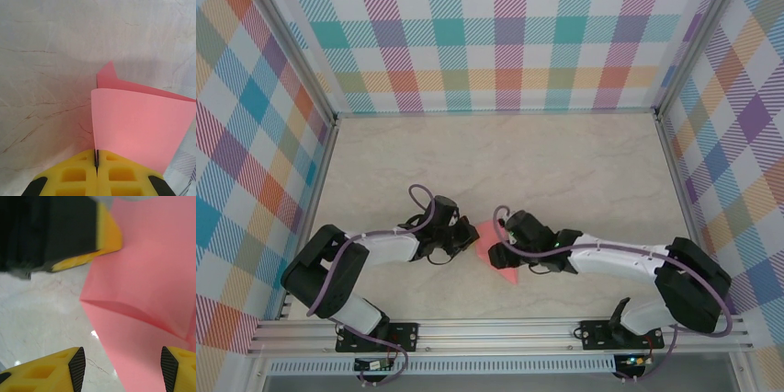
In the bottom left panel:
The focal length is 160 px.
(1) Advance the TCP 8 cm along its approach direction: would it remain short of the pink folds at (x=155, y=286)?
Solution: No
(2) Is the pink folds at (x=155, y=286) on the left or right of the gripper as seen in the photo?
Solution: Right
